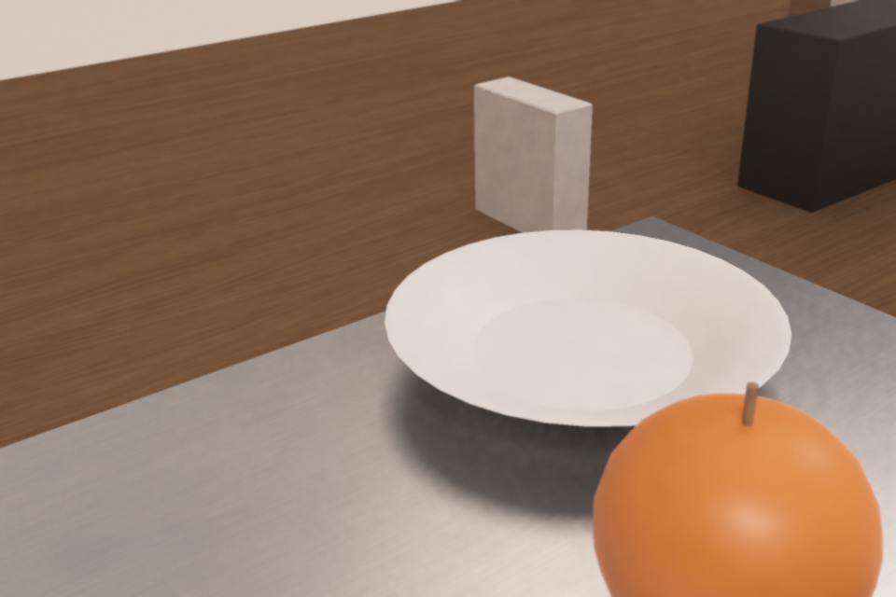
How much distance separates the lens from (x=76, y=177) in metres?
3.145

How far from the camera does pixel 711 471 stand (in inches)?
8.27

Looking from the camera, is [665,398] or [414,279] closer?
[665,398]

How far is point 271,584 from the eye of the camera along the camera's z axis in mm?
263

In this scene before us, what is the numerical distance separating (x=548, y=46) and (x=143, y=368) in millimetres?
2923

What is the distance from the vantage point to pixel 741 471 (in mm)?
208

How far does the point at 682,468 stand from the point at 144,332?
217.0 centimetres

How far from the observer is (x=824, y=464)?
0.697ft

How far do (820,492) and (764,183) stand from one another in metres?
2.799

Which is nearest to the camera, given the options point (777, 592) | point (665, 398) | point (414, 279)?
point (777, 592)

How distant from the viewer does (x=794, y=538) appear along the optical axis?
7.95 inches

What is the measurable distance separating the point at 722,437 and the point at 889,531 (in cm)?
9.3

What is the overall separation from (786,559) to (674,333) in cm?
17.0

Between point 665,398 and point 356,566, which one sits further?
point 665,398

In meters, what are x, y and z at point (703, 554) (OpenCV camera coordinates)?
(0.053, 0.053, 0.205)

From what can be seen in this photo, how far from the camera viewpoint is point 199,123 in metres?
3.608

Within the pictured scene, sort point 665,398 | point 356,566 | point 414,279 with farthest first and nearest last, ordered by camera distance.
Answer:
point 414,279 > point 665,398 > point 356,566

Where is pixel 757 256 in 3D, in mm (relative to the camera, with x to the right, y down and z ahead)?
(787, -108, 2525)

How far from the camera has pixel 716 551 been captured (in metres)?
0.204

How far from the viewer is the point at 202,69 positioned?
14.039ft

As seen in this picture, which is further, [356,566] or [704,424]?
[356,566]

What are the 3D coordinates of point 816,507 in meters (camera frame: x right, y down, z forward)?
(0.076, 0.043, 0.205)

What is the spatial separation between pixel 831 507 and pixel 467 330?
18.0 centimetres
